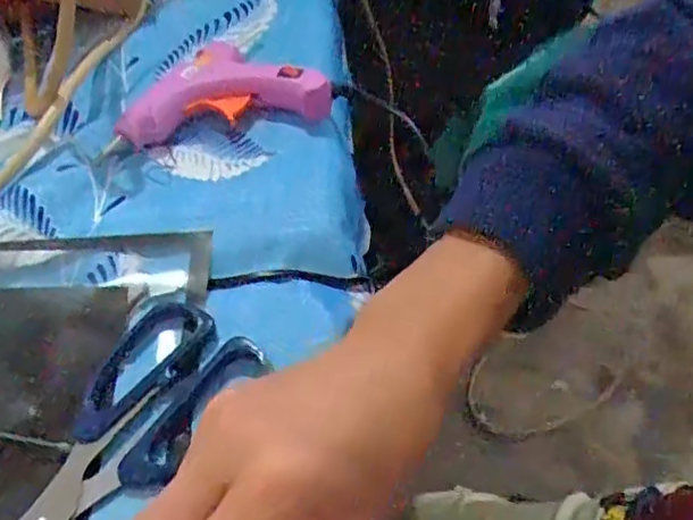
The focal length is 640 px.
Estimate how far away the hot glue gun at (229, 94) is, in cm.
41.1
